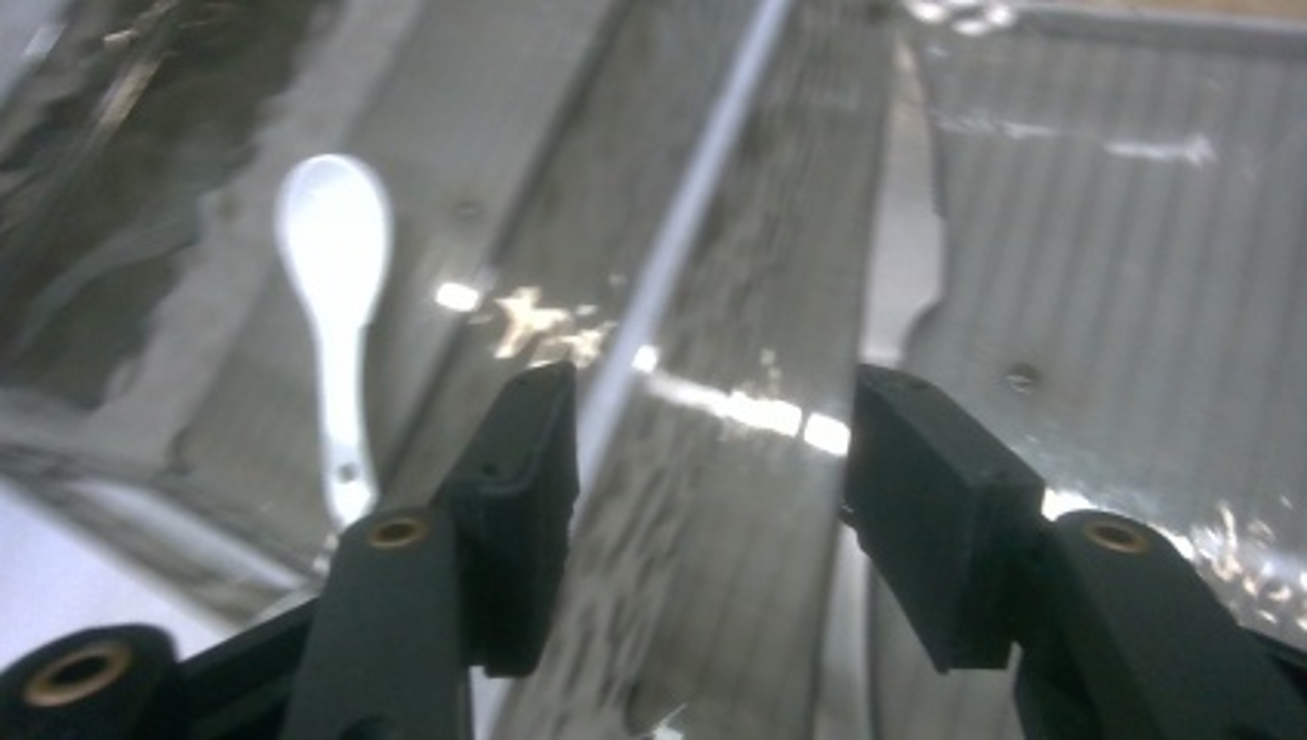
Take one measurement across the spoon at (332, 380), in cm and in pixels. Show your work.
Physical span ≈ 12.8 cm
Opposite edges: (332, 155), (332, 519)
Apparent span = 519 − 155 = 364 px
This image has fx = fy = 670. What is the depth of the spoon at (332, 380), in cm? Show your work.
Depth = focal length × physical span ÷ apparent span = 670 × 12.8 ÷ 364 = 23.6 cm
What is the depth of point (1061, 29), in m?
0.214
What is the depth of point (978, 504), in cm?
6.9
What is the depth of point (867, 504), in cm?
9.2
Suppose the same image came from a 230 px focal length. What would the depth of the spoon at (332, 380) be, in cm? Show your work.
Depth = focal length × physical span ÷ apparent span = 230 × 12.8 ÷ 364 = 8.1 cm
